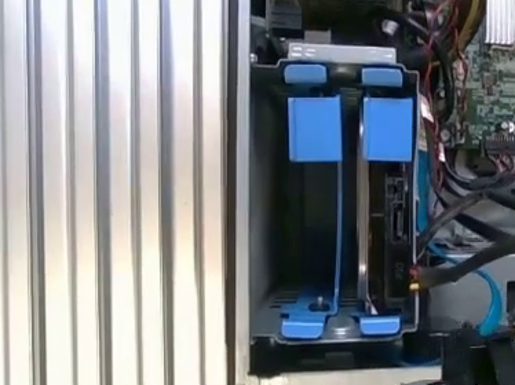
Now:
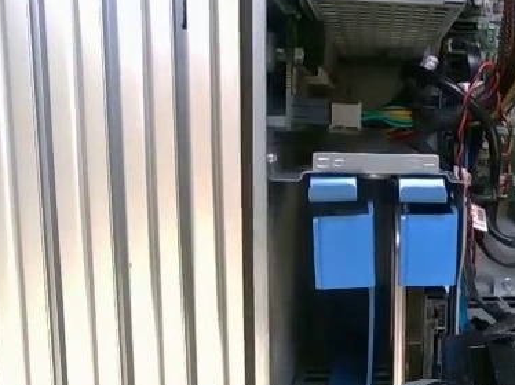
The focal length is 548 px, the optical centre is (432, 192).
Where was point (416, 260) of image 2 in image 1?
[377, 136]
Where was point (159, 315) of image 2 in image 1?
[139, 256]
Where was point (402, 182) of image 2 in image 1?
[365, 70]
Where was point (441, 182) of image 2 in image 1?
[398, 70]
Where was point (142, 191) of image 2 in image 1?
[127, 139]
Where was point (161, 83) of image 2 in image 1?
[148, 40]
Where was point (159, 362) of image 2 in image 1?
[138, 302]
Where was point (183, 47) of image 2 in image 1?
[169, 9]
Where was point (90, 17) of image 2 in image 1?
out of view
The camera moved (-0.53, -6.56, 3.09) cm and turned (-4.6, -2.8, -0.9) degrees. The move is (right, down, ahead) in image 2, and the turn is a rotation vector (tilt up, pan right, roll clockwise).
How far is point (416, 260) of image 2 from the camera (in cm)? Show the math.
Match in image 1: (377, 136)
Lens distortion: small
Corrected for the turn = (377, 136) rotated by (4.6, 2.8, 0.9) degrees = (405, 91)
Parallax in y = 91 − 260 = -169 px
Pixels from centre = 91 − 192 = -101 px
Depth = (focal length × move down − pixels from centre × move ahead) / parallax = (548 × (-6.56) − (-101) × 3.09) / (-169) = (-3594.88 − (-312.09)) / (-169) = -3282.79 / (-169) = 19.4 cm
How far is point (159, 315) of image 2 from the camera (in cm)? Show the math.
Match in image 1: (139, 256)
Lens distortion: small
Corrected for the turn = (139, 256) rotated by (4.6, 2.8, 0.9) degrees = (174, 206)
Parallax in y = 206 − 315 = -109 px
Pixels from centre = 206 − 192 = 14 px
Depth = (focal length × move down − pixels from centre × move ahead) / parallax = (548 × (-6.56) − 14 × 3.09) / (-109) = (-3594.88 − 43.26) / (-109) = -3638.14 / (-109) = 33.4 cm
